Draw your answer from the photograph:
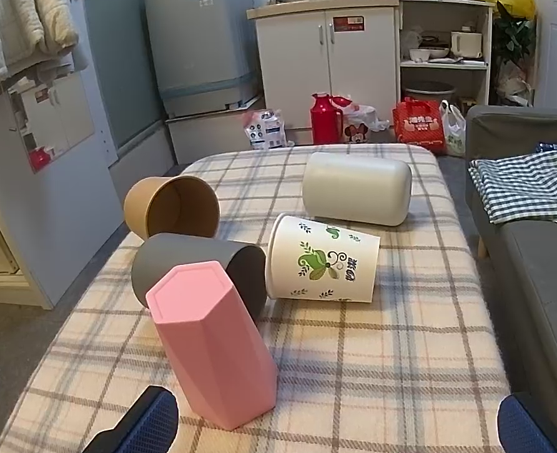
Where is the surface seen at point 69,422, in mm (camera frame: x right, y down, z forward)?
(-173, 143, 242)

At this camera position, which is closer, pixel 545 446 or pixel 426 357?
pixel 545 446

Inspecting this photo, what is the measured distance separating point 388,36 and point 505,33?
645mm

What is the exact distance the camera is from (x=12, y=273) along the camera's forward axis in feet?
4.23

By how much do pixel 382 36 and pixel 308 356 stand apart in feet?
6.06

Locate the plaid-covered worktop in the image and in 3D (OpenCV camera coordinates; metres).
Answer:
(371,423), at (0.055, 0.121, 0.210)

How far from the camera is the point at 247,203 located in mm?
486

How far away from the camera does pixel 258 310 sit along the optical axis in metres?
0.31

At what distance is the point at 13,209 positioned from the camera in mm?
1086

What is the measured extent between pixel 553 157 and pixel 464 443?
3.046ft

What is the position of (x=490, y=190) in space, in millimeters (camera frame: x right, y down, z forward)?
(488, -98, 800)

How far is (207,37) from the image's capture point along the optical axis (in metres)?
1.79

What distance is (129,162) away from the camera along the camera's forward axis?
1814 millimetres

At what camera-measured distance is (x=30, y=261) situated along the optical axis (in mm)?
1164

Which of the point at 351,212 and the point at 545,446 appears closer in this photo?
the point at 545,446

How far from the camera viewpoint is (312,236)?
0.29 m

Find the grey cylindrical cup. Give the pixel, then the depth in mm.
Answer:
(189, 250), 285 mm

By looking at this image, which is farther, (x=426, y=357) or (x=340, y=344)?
(x=340, y=344)

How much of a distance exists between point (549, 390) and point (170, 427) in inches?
22.78
